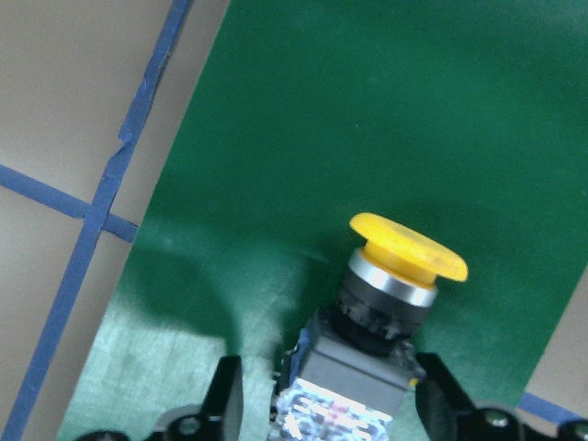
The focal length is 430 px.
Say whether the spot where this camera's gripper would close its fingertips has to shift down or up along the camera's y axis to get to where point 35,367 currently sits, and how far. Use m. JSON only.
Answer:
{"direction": "down", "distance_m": 0.021}

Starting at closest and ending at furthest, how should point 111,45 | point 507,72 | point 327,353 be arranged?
point 327,353
point 507,72
point 111,45

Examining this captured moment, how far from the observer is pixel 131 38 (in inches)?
8.24

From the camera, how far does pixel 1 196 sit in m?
0.216

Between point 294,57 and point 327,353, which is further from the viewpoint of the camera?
point 294,57

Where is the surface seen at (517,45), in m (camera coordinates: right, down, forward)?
(0.075, -0.059, 0.143)

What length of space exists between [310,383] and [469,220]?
0.253 feet

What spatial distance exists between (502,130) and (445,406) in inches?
3.59

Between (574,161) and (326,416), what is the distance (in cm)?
11.8

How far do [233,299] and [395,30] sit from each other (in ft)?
0.353

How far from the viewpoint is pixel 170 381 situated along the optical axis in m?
0.155

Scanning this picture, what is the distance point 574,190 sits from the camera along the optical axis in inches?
5.77

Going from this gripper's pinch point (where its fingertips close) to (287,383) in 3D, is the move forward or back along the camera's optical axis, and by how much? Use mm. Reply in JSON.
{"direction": "back", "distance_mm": 26}

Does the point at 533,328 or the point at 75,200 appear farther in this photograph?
the point at 75,200

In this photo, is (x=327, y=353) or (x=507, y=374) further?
(x=507, y=374)

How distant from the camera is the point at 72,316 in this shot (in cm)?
22.3

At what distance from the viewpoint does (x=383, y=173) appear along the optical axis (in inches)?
5.80

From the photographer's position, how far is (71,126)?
0.213 metres

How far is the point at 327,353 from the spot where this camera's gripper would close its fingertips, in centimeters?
4.2

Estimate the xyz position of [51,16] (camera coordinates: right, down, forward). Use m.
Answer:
(-0.119, -0.100, 0.208)

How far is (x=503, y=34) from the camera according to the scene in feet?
0.469

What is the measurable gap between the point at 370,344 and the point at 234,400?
0.156 feet

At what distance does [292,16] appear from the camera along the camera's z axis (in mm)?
143

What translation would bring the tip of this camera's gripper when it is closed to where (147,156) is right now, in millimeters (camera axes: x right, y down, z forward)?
(-87, -90, 55)

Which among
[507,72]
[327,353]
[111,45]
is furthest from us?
[111,45]

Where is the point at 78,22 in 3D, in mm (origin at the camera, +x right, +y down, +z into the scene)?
(-106, -97, 208)

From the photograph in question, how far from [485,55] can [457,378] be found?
4.45 inches
